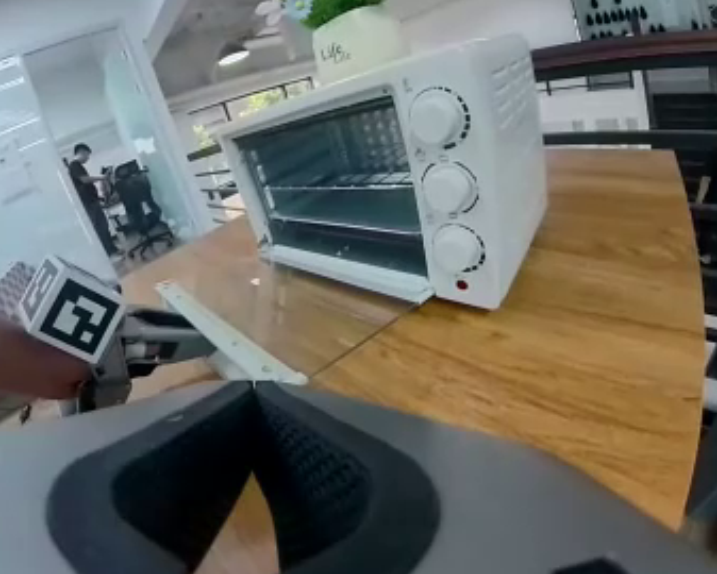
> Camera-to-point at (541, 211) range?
485 millimetres
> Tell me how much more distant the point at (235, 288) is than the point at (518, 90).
256 millimetres
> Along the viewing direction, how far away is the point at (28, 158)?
1545 millimetres
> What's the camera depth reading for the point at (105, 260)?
2301 millimetres
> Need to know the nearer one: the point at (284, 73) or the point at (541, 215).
the point at (541, 215)
